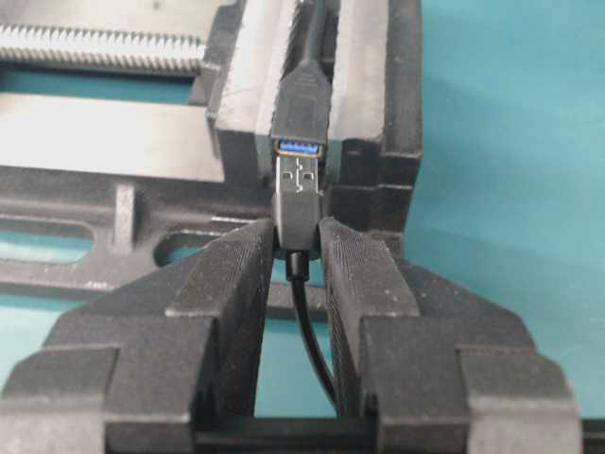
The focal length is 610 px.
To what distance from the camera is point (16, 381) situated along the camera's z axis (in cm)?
7.5

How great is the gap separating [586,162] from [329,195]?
0.401 ft

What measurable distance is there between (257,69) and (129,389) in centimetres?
14.2

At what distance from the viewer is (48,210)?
21.3 centimetres

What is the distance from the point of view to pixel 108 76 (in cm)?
25.7

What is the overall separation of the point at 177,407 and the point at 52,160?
0.15 metres

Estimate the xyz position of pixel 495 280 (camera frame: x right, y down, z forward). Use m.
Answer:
(0.071, 0.016, 0.222)

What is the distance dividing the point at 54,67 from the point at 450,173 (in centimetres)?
16.7

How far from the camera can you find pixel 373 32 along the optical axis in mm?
212

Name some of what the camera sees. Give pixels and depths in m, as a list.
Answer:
- fixed female connector [300, 99]: 0.189 m

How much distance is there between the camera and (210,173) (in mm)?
204

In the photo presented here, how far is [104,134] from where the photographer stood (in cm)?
21.1

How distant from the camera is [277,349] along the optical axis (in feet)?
0.66

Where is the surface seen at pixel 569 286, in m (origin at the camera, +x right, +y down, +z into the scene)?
(0.098, 0.018, 0.223)

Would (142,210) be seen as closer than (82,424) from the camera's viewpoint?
No

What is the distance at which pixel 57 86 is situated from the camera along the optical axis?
0.25 meters

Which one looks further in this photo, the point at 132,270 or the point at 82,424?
the point at 132,270
